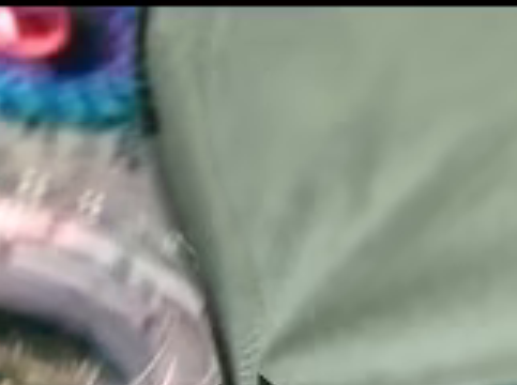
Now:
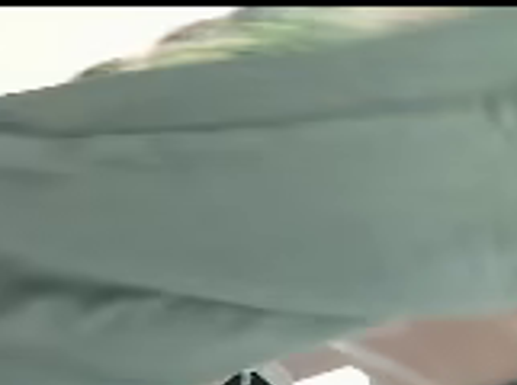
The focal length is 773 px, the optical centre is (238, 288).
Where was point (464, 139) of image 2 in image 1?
out of view
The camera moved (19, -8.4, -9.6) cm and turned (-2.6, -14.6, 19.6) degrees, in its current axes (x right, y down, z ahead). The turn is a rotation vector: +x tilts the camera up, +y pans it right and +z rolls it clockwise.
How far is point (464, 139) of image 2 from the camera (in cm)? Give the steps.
Match in image 1: out of view, so can't triangulate
Estimated depth ~ 38.8 cm
